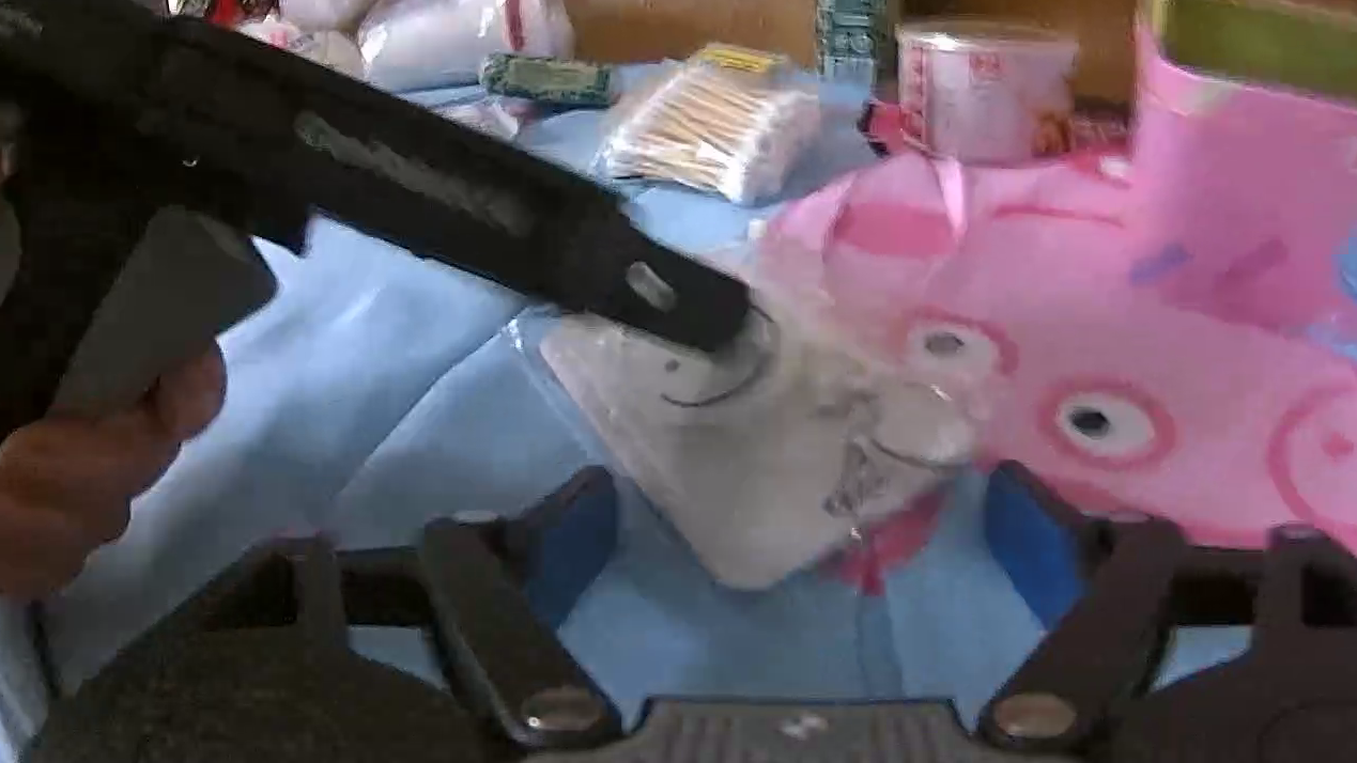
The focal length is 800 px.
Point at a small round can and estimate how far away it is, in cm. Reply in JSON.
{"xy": [987, 94], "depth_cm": 32.6}
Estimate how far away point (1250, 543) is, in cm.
13.8
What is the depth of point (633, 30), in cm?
61.8
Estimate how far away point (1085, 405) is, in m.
0.18
